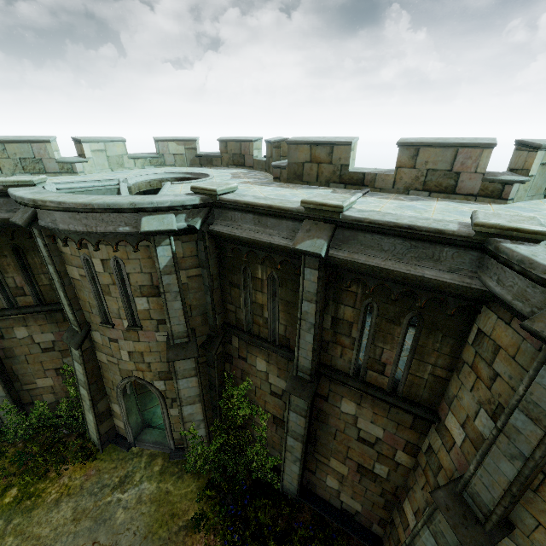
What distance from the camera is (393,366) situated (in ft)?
22.1

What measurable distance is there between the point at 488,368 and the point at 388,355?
207 cm

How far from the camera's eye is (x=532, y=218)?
456 cm

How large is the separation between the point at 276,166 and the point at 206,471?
479 inches

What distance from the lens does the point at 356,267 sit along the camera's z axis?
594 cm

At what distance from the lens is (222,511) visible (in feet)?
30.8

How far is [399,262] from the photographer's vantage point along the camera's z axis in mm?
5543

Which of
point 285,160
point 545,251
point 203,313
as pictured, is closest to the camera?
point 545,251

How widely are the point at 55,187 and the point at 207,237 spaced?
21.1 feet

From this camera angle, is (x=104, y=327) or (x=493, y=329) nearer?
(x=493, y=329)

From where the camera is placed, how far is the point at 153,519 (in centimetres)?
946

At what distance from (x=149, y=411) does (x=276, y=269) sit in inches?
425

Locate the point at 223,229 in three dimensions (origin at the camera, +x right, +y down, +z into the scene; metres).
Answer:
(-1.40, -1.21, 7.66)

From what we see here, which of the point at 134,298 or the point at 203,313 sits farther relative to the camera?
the point at 203,313

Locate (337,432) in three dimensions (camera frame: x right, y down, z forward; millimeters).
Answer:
(2004, 4976, 8492)

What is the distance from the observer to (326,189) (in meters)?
9.09

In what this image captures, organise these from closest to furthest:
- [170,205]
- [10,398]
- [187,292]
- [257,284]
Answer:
1. [170,205]
2. [257,284]
3. [187,292]
4. [10,398]

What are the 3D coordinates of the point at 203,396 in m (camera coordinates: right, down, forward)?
(-2.52, 4.46, 9.88)

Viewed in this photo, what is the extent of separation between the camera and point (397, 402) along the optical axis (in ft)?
22.6

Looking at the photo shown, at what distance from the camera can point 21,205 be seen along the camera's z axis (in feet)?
25.6

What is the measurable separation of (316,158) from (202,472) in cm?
1218

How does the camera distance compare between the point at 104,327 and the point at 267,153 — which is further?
the point at 267,153

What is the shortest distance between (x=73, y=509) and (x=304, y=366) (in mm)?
9954
